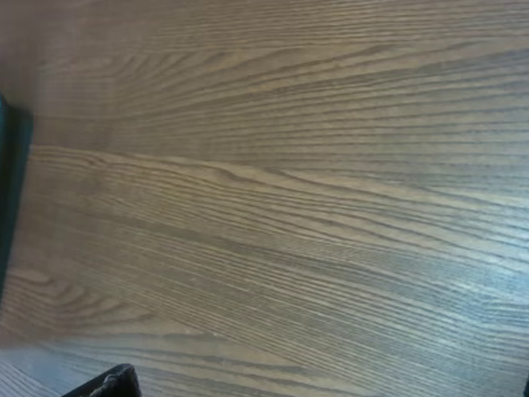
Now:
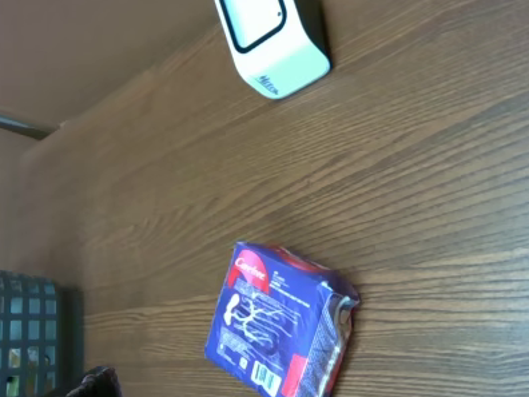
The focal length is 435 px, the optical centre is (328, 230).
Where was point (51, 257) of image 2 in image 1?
[1, 67]
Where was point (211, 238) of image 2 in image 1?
[204, 97]
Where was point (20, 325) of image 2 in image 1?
out of view
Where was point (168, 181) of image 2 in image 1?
[167, 18]
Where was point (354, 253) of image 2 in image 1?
[367, 157]
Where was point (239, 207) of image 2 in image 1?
[246, 72]
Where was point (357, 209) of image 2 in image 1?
[384, 110]
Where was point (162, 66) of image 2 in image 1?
out of view
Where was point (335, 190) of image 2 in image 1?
[365, 83]
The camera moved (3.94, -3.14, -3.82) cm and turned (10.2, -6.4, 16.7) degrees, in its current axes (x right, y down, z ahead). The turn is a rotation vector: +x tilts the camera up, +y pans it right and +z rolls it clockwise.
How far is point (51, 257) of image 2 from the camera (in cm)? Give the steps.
Same point in image 1: (1, 67)
Lens distortion: too large to triangulate
Depth by eye ≈ 78.3 cm
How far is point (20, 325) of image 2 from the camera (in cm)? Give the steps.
Same point in image 1: out of view, so can't triangulate
Depth by eye ≈ 59.6 cm
